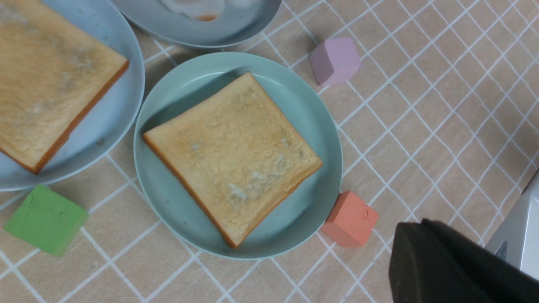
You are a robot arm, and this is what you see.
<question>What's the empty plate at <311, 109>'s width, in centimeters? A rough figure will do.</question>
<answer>My estimate is 19 cm.</answer>
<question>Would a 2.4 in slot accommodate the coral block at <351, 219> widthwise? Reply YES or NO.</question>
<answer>YES</answer>
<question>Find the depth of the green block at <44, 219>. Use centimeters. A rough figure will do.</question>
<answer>About 25 cm.</answer>
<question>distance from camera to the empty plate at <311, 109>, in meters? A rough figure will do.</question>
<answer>0.38 m.</answer>
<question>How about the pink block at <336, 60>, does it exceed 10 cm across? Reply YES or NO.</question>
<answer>NO</answer>
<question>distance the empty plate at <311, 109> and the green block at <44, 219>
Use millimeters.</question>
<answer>approx 246 mm</answer>
